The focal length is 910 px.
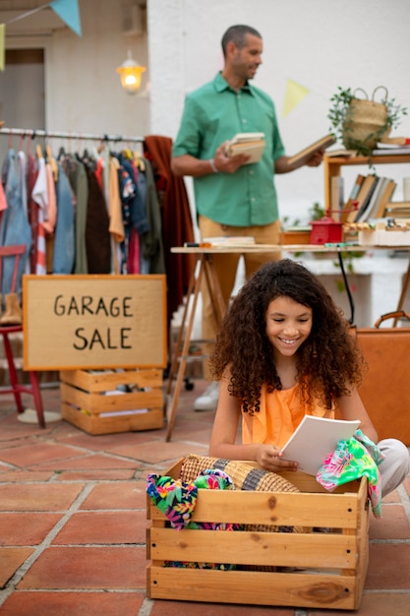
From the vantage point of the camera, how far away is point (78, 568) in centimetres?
240

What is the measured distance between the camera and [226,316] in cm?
263

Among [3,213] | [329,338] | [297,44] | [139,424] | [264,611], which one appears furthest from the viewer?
[297,44]

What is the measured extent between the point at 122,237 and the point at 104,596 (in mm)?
3177

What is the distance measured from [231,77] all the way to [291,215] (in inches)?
69.7

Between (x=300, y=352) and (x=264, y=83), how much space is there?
3874 millimetres

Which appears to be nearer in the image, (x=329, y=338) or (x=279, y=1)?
(x=329, y=338)

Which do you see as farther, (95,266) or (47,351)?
(95,266)

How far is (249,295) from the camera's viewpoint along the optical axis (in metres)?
2.55

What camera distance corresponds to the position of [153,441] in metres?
3.99

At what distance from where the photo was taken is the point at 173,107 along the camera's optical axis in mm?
6121

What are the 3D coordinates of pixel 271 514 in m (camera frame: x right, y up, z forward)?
(0.15, -0.48, 2.10)

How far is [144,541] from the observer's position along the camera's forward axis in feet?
8.61

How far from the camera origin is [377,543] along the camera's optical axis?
2.59 m

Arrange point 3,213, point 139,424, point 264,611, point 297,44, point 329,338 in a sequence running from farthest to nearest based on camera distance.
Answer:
1. point 297,44
2. point 3,213
3. point 139,424
4. point 329,338
5. point 264,611

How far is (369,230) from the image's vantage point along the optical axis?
12.3 feet

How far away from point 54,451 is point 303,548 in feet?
6.39

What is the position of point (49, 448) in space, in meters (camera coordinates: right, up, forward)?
(-0.66, -0.60, 3.89)

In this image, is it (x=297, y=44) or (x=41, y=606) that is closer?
(x=41, y=606)

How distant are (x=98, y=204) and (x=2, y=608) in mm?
3262

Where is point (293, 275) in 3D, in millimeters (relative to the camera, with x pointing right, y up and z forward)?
(243, 91, 2506)

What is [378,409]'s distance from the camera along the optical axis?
11.8ft

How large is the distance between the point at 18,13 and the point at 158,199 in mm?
3425
